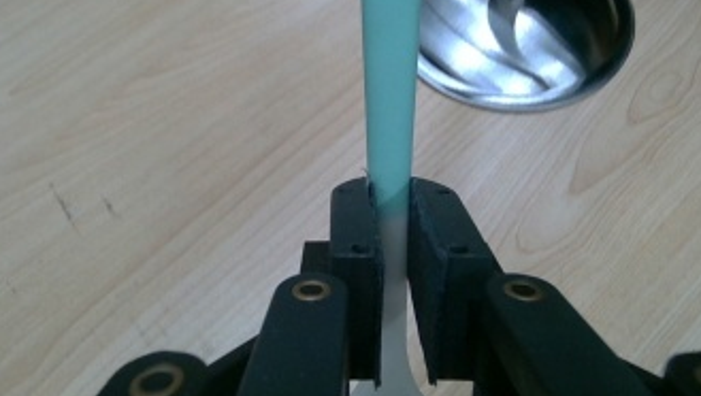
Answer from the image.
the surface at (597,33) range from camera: 10.8 inches.
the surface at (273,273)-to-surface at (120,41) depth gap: 2.8 inches.
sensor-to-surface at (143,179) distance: 10.4 inches.
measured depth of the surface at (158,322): 9.1 inches.
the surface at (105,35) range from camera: 12.2 inches.
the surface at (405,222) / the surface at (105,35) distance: 11.6 inches.
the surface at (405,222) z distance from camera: 4.3 inches.
